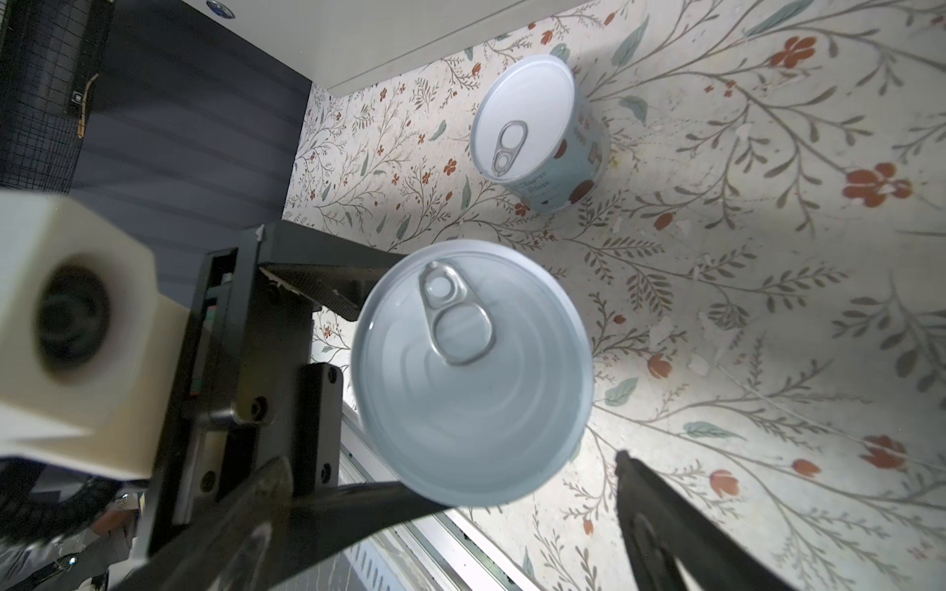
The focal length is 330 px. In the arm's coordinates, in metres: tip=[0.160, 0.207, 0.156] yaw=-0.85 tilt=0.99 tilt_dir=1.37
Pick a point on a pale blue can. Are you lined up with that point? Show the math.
Pale blue can: pixel (542, 138)
Spot straight below the gripper: (617, 426)
Gap right in the image ≈ -0.004 m
Gap up in the image ≈ 0.154 m
Image right, in the arm's axes = (cos(yaw), sin(yaw)) = (cos(-0.85), sin(-0.85)) = (0.660, -0.751)
Image up, in the arm's axes = (-sin(yaw), cos(yaw)) = (0.751, 0.660)
Move = gap right × image right + gap up × image up = -0.004 × (0.660, -0.751) + 0.154 × (0.751, 0.660) = (0.113, 0.105) m
Goal = tip + move = (0.160, 0.207) + (0.113, 0.105) = (0.273, 0.312) m
Distance to move = √(0.113² + 0.105²) = 0.154 m
Lined up (within 0.02 m)? 0.154 ≥ 0.02, so no
